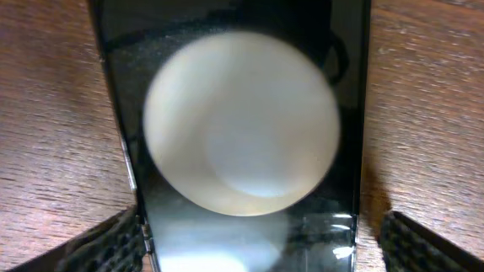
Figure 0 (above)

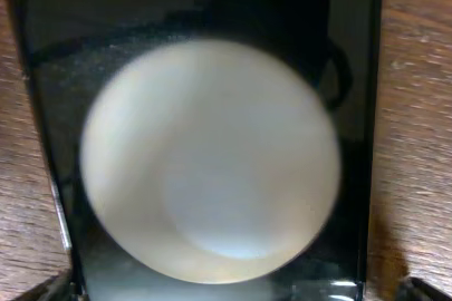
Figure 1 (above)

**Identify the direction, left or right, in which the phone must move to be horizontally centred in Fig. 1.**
right

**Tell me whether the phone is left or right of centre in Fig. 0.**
left

